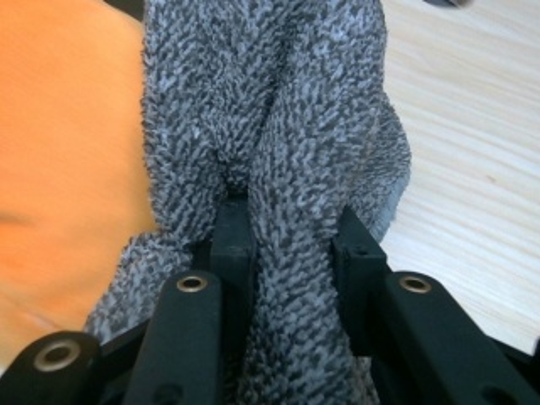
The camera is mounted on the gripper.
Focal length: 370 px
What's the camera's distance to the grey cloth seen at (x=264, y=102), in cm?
8.2 centimetres
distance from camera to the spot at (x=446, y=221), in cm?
19.6 centimetres
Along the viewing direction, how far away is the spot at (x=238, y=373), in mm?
75 millimetres
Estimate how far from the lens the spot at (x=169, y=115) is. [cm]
7.8 centimetres
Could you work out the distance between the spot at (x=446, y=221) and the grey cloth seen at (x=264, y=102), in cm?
15.1 centimetres
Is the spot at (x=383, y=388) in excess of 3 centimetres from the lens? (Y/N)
Y
